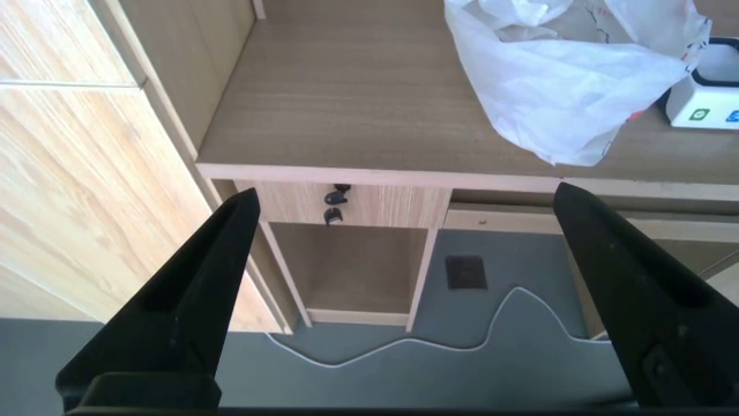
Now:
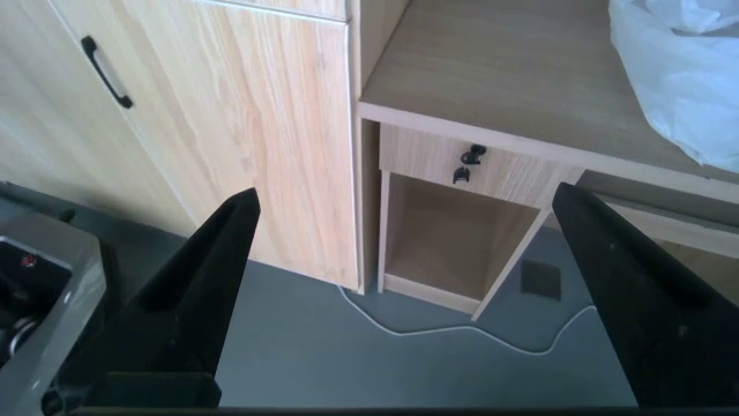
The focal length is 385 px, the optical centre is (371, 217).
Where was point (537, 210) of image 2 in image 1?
[425, 230]
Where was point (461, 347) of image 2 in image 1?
[400, 362]
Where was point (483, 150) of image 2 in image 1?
[347, 187]
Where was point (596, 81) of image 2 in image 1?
[449, 90]
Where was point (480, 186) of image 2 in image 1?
[360, 219]
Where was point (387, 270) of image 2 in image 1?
[307, 306]
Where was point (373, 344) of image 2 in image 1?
[311, 384]
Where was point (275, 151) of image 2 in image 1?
[129, 226]
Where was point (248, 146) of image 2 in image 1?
[96, 225]
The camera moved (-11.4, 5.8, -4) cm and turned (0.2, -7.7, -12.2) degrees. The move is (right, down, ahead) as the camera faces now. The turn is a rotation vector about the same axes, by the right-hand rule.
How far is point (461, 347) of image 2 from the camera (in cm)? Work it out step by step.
Match in image 1: (400, 362)
Lens distortion: small
Corrected for the turn = (400, 362) rotated by (-0.2, 7.7, 12.2) degrees = (420, 374)
Shift in x = 420 − 461 = -41 px
Pixels from centre = 420 − 371 = 49 px
Depth = (focal length × move right − pixels from centre × move ahead) / shift = (385 × (-11.4) − 49 × (-4)) / (-41) = (-4389 − (-196)) / (-41) = -4193 / (-41) = 102.3 cm
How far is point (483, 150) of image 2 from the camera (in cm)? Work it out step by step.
Match in image 1: (347, 187)
Lens distortion: small
Corrected for the turn = (347, 187) rotated by (-0.2, 7.7, 12.2) degrees = (405, 189)
Shift in x = 405 − 483 = -78 px
Pixels from centre = 405 − 371 = 34 px
Depth = (focal length × move right − pixels from centre × move ahead) / shift = (385 × (-11.4) − 34 × (-4)) / (-78) = (-4389 − (-136)) / (-78) = -4253 / (-78) = 54.5 cm
